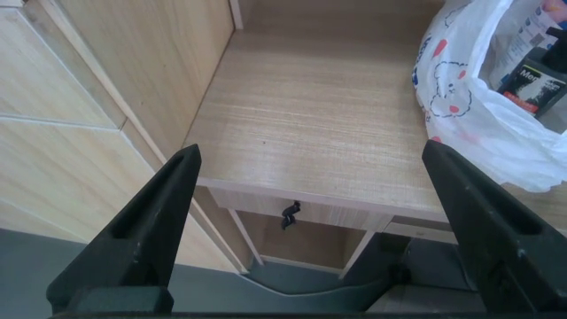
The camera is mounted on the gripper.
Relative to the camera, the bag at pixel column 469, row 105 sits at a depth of 27.9 centimeters.
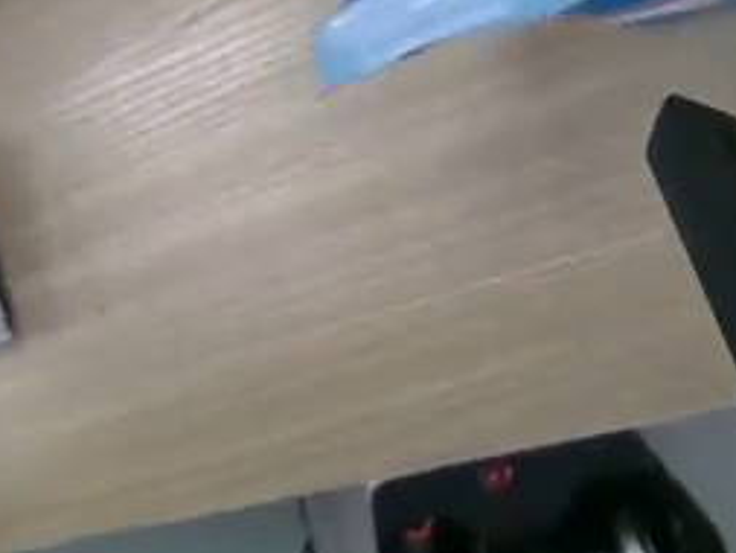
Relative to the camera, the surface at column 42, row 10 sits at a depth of 40.6 centimeters.
